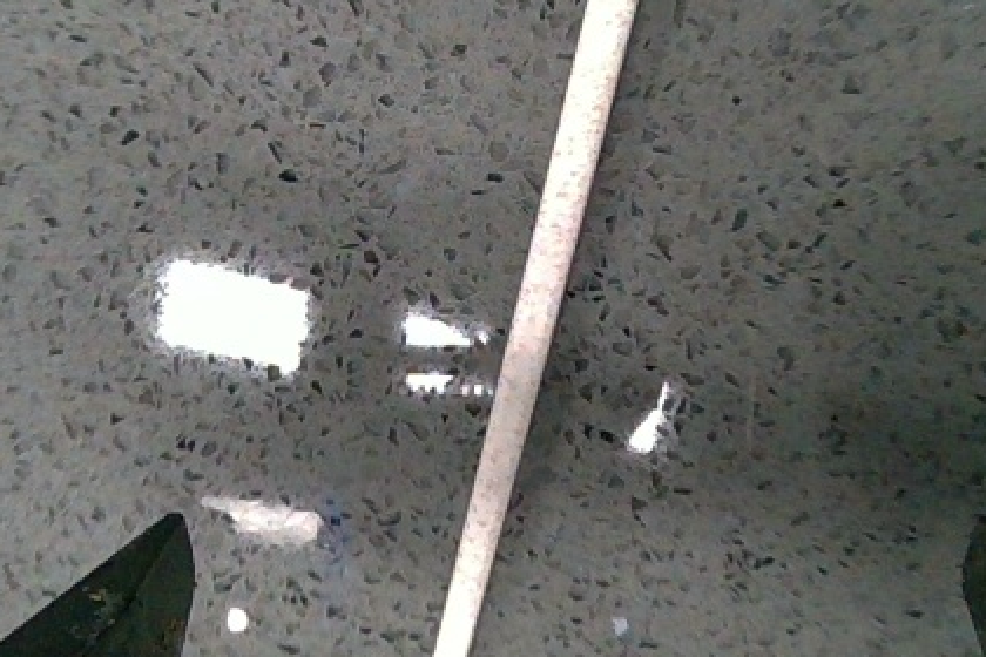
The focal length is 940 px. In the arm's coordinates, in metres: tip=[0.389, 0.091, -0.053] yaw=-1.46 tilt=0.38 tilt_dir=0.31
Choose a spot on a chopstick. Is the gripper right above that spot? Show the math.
Chopstick: pixel (548, 271)
Spot straight below the gripper: (556, 425)
Offset right in the image ≈ -0.002 m
Offset up in the image ≈ 0.025 m
Image right, in the arm's axes = (cos(yaw), sin(yaw)) = (cos(-1.46), sin(-1.46)) = (0.111, -0.994)
Image up, in the arm's axes = (-sin(yaw), cos(yaw)) = (0.994, 0.111)
Move = offset right · image right + offset up · image up = -0.002 · (0.111, -0.994) + 0.025 · (0.994, 0.111) = (0.025, 0.005) m
New position = tip + move = (0.389, 0.091) + (0.025, 0.005) = (0.414, 0.096) m
Distance to move = √(0.025² + 0.005²) = 0.025 m
Lined up (within 0.02 m)? 0.025 ≥ 0.02, so no
